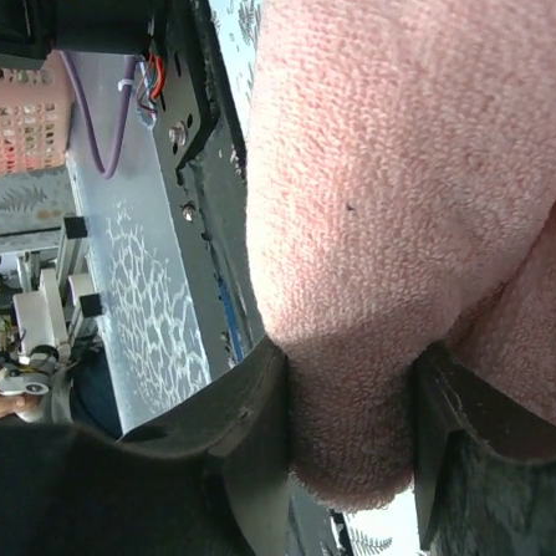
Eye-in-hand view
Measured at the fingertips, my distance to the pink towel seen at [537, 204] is 6.2cm.
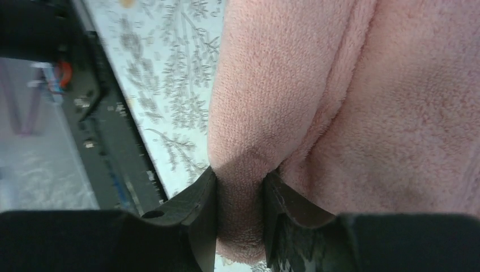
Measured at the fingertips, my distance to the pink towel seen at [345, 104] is 6.9cm.
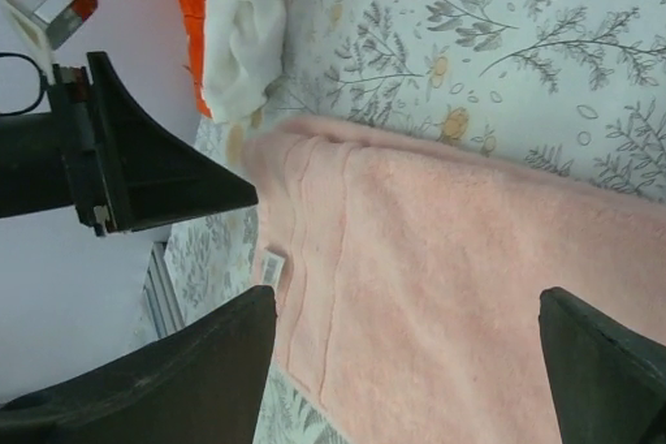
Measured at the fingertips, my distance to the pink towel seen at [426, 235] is 14.3cm.
